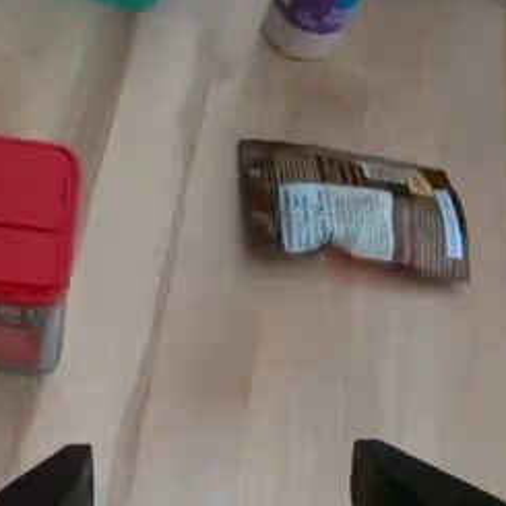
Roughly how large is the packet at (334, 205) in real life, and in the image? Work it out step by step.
Real span ≈ 12.2 cm
Opposite edges: (243, 192), (465, 226)
Apparent span = √((465 - 243)² + (226 - 192)²) = 225 px
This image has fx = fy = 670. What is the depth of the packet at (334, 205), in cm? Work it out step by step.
Distance from the camera = focal length · real span / apparent span = 670 · 12.2 / 225 = 36.3 cm
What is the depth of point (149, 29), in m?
0.387
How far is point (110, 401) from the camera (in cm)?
30.1
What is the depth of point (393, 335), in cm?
34.0
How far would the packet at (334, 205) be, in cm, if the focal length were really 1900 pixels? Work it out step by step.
Distance from the camera = focal length · real span / apparent span = 1900 · 12.2 / 225 = 103.0 cm
